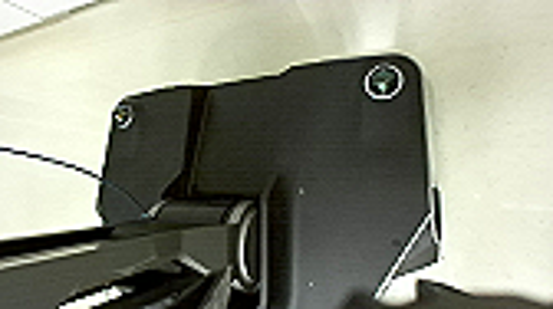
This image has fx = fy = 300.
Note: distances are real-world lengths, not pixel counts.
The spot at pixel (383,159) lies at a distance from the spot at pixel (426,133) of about 68 mm.
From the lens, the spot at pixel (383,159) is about 432 mm away.
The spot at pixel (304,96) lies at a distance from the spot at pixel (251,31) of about 484 mm.
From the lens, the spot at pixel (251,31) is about 875 mm away.
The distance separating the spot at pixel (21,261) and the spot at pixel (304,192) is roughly 337 mm.
